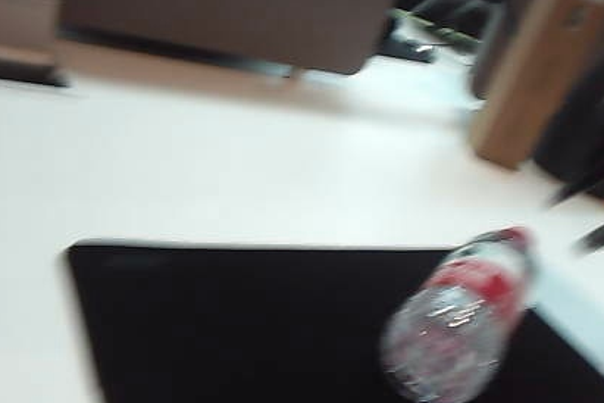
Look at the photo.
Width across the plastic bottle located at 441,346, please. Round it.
Somewhere near 6 cm.

